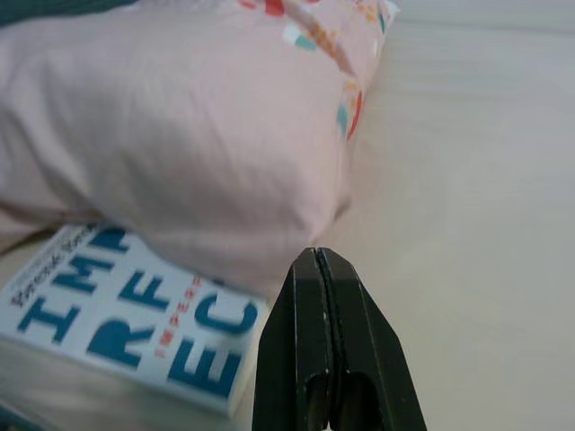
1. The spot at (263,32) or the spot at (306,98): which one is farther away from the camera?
The spot at (263,32), by depth.
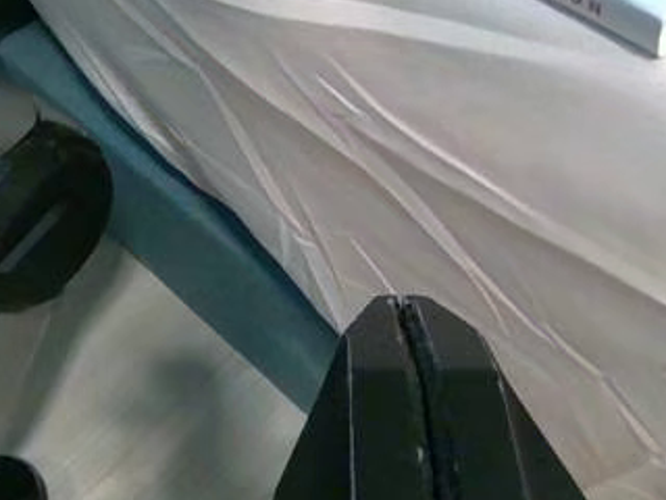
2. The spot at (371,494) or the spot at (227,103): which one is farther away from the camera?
The spot at (227,103), by depth.
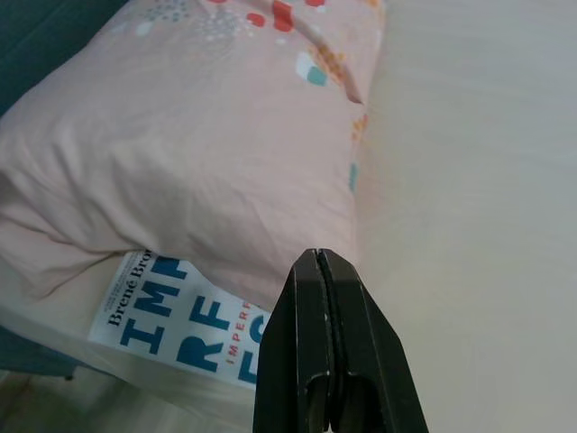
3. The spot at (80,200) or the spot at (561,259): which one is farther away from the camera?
The spot at (561,259), by depth.
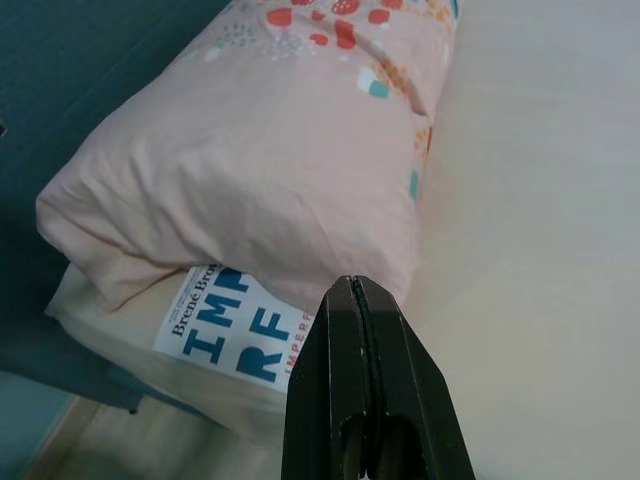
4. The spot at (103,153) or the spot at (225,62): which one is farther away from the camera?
The spot at (225,62), by depth.
